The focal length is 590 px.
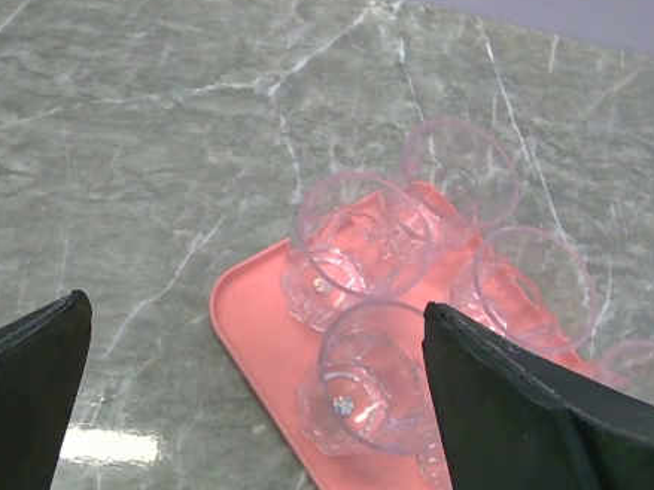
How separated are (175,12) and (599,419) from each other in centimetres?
51.3

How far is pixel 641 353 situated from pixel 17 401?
0.49 metres

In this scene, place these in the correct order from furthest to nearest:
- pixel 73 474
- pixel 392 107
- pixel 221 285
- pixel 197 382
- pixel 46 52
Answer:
pixel 392 107
pixel 46 52
pixel 221 285
pixel 197 382
pixel 73 474

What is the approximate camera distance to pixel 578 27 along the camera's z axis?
645 millimetres

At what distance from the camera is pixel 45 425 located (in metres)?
0.12

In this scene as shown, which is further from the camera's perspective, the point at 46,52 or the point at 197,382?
the point at 46,52

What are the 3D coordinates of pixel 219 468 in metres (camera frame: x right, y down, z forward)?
(-0.066, 0.137, 0.353)

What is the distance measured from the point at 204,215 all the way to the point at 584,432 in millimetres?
374

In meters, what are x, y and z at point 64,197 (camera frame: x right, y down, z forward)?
(-0.186, -0.034, 0.399)

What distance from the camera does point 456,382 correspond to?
12.5 centimetres

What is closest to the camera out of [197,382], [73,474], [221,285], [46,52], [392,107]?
[73,474]

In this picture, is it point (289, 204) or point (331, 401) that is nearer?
point (331, 401)

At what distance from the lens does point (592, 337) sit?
48.0cm

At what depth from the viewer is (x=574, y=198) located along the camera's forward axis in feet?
1.78

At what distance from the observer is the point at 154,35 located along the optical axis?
1.600 ft

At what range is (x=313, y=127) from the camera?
1.615 feet

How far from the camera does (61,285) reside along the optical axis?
37.2 cm

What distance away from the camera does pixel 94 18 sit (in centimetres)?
47.6

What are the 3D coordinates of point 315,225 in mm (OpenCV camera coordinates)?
(-10, -15, 443)

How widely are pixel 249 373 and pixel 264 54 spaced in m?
0.29

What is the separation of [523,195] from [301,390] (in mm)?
273

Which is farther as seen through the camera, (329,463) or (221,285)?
(221,285)

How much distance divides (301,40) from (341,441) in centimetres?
35.2
